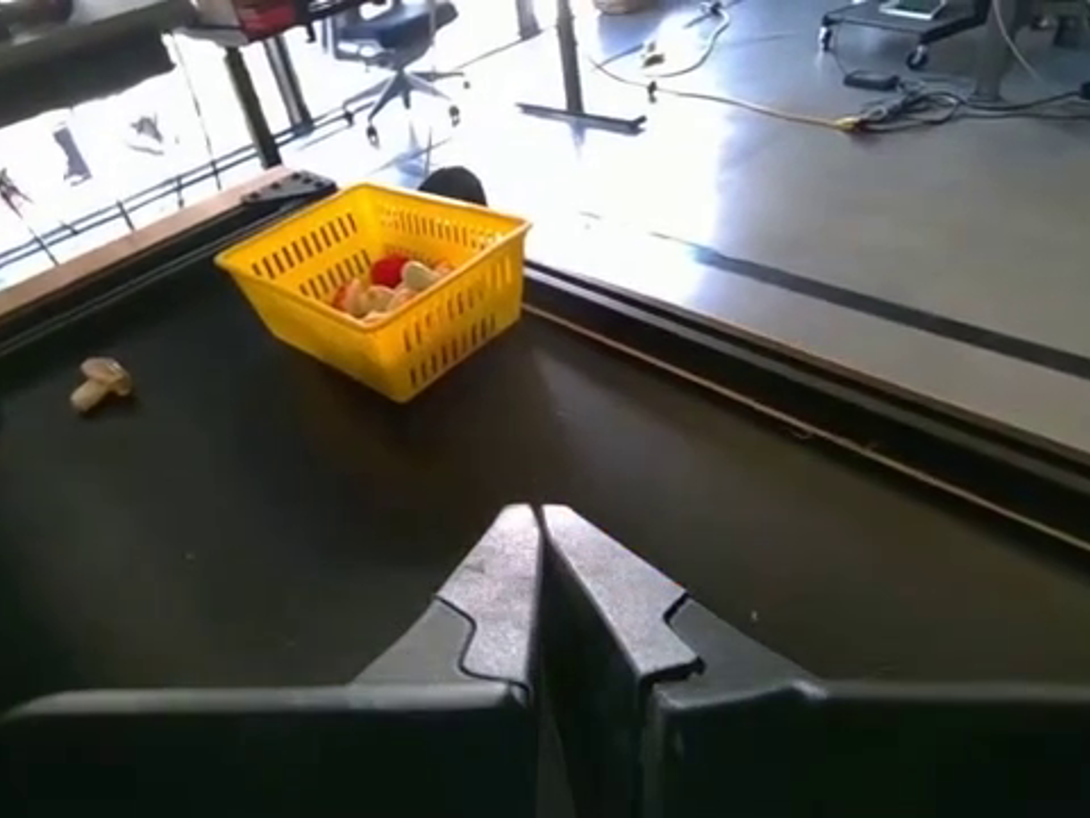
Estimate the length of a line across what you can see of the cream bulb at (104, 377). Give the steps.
Real size ~ 3.3 cm
Edge pixels: (73, 391), (125, 369)
Size in the image = sqrt((125 - 73)**2 + (391 - 369)**2) = 56 px
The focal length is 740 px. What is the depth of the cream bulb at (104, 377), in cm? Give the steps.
Depth = focal length * real size / size in the image = 740 * 3.3 / 56 = 43.6 cm
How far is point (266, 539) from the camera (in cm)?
31.8
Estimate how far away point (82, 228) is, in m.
2.94
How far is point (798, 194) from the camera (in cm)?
225.8
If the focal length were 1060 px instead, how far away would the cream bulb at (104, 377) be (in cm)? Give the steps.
Depth = focal length * real size / size in the image = 1060 * 3.3 / 56 = 62.5 cm
